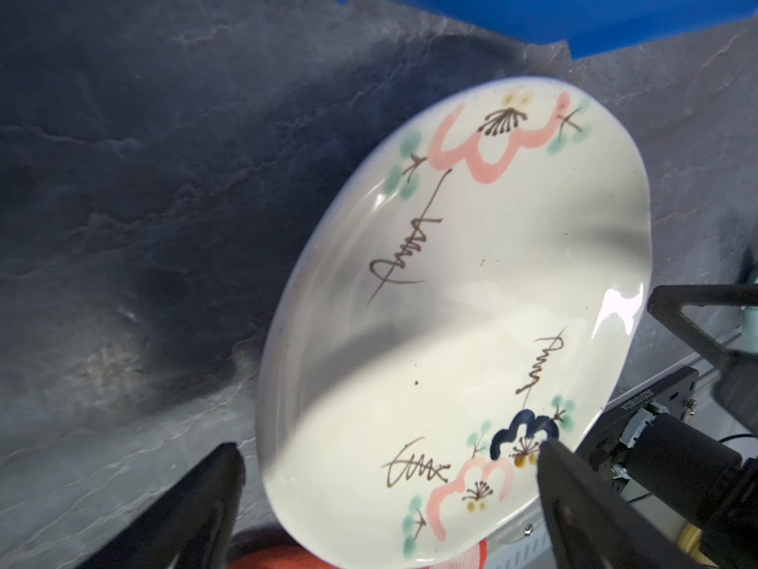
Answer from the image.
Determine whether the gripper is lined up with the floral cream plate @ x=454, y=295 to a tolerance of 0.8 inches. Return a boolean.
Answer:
false
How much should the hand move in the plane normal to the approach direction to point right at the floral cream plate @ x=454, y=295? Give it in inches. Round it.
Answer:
right by 1; up by 1
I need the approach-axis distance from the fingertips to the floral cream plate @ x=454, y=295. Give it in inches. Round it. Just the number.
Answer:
2
